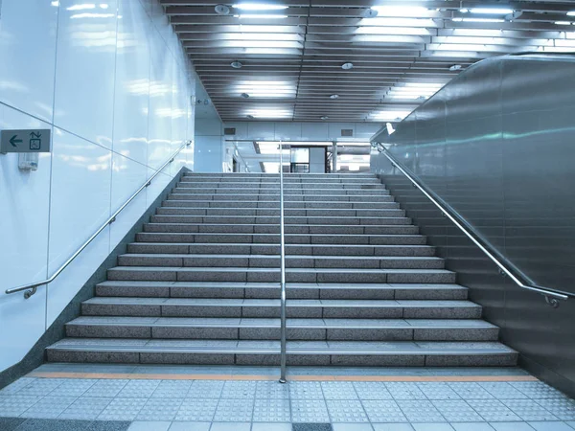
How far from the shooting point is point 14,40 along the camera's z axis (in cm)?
268

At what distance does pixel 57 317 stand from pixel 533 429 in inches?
152

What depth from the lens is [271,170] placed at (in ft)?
69.2

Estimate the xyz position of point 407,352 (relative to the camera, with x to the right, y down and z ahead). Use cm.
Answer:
(106, 121, 311)

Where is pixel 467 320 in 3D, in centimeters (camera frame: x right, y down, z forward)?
(184, 108, 362)

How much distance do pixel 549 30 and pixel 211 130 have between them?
10.5 meters

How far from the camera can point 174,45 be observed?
6.87 m

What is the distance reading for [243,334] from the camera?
334 cm

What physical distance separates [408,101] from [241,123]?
6161 mm

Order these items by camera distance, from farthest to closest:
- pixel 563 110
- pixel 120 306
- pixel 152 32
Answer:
pixel 152 32 > pixel 120 306 > pixel 563 110

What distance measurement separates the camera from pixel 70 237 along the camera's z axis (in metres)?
3.46

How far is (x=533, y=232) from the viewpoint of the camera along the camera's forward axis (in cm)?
297

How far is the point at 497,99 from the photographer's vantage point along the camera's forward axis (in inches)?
136

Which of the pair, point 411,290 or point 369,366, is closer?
point 369,366

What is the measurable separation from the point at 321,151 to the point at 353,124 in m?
1.71

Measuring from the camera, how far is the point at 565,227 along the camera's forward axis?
265 cm

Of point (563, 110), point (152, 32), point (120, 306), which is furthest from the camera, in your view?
point (152, 32)

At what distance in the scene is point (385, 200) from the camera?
20.7ft

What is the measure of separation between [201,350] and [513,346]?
2.79 m

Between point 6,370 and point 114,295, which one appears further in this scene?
point 114,295

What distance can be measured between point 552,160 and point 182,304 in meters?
3.54

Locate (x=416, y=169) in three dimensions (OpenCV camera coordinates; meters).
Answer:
(2.00, -0.72, 5.49)

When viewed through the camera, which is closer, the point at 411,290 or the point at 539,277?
the point at 539,277
